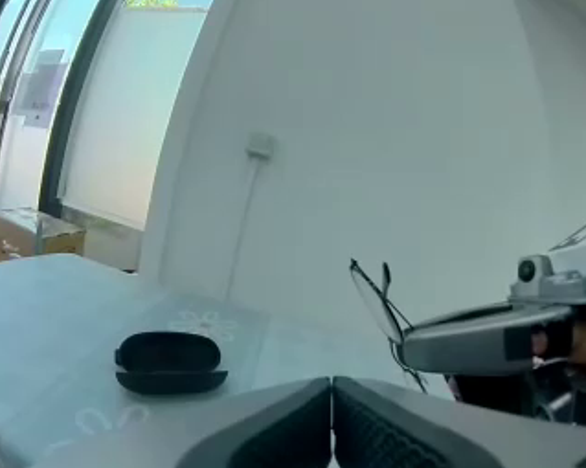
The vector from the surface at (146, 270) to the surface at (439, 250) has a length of 114 cm.
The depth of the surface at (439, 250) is 92 cm.
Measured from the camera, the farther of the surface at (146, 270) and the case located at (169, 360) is the surface at (146, 270).
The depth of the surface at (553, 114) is 82 cm.
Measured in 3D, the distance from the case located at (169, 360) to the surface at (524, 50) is 159 cm.
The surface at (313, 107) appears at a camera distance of 95 cm.
